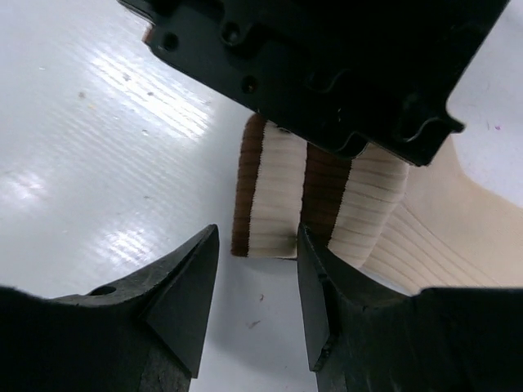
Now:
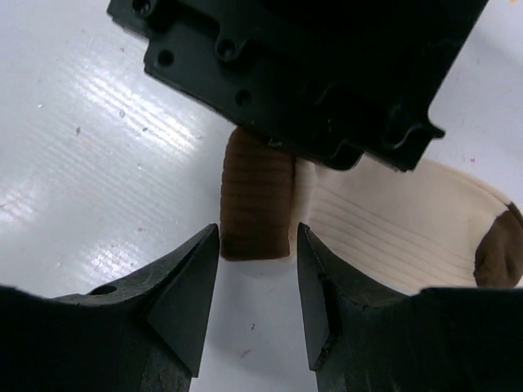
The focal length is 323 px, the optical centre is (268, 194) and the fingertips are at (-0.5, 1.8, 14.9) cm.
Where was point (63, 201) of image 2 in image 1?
[68, 167]
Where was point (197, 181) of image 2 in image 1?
[204, 149]
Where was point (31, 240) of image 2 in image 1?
[38, 207]
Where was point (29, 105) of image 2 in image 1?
[31, 68]
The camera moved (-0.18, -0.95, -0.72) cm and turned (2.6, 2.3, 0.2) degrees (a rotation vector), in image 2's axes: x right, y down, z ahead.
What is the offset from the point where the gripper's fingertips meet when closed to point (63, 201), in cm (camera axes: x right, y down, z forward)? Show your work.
Same point in image 1: (68, 167)
Lens distortion: small
Without the rotation = (68, 167) rotated by (-2.6, -2.3, -0.2) degrees = (50, 182)
Disparity in y = 182 − 201 = -19 px
Pixels from centre = 182 − 194 = -12 px
Depth = (focal length × move down − pixels from centre × move ahead) ÷ disparity = (323 × (-0.95) − (-12) × (-0.72)) ÷ (-19) = (-306.85 − 8.64) ÷ (-19) = -315.49 ÷ (-19) = 16.6 cm
Right of the camera ≈ -10.7 cm
Down from the camera ≈ 0.4 cm
From the fingertips = (right, down, depth) − fingertips = (-10.7, 0.4, 16.6) − (-0.5, 1.8, 14.9) = (-10.2, -1.4, 1.7) cm
Would closing now pinch that exact spot? no
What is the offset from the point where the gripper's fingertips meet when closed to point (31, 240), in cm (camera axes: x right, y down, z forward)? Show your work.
Same point in image 1: (38, 207)
Lens distortion: small
Without the rotation = (38, 207) rotated by (-2.6, -2.3, -0.2) degrees = (17, 223)
Disparity in y = 223 − 240 = -17 px
Pixels from centre = 223 − 194 = 29 px
Depth = (focal length × move down − pixels from centre × move ahead) ÷ disparity = (323 × (-0.95) − 29 × (-0.72)) ÷ (-17) = (-306.85 − (-20.88)) ÷ (-17) = -285.97 ÷ (-17) = 16.8 cm
Right of the camera ≈ -12.5 cm
Down from the camera ≈ 2.4 cm
From the fingertips = (right, down, depth) − fingertips = (-12.5, 2.4, 16.8) − (-0.5, 1.8, 14.9) = (-12.0, 0.6, 1.9) cm
Would closing now pinch that exact spot? no
